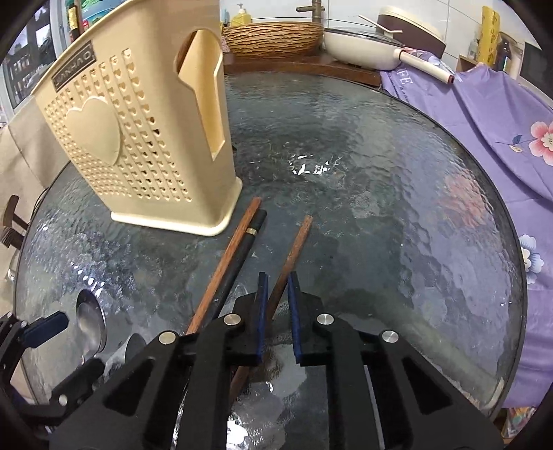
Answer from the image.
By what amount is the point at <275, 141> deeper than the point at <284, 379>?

~135 mm.

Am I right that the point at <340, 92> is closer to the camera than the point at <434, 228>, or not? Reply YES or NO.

NO.

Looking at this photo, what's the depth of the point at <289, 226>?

~160 mm.

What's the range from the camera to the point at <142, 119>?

~78 mm.

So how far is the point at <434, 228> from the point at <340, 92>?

~322 mm.

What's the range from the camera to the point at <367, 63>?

~476 mm.

